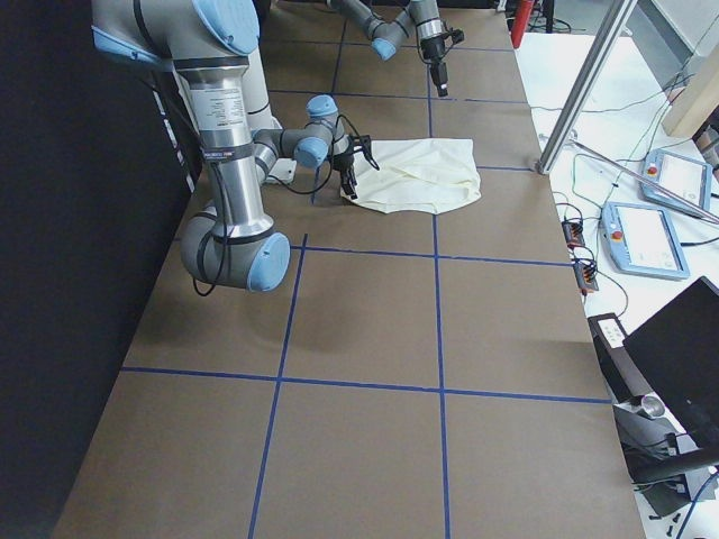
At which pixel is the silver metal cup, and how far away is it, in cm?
(653, 407), 106.4 cm
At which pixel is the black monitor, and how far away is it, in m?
(677, 346), 0.864 m
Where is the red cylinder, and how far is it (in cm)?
(521, 18), 201.4 cm
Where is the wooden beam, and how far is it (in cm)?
(691, 106), 161.3 cm
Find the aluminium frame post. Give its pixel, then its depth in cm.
(617, 19), 101.4 cm
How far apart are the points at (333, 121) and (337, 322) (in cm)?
52.5
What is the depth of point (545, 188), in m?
1.404
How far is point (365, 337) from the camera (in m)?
1.086
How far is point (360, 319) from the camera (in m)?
1.116
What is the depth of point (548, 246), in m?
1.263
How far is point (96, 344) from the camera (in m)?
0.993
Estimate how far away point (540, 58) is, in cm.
206.3
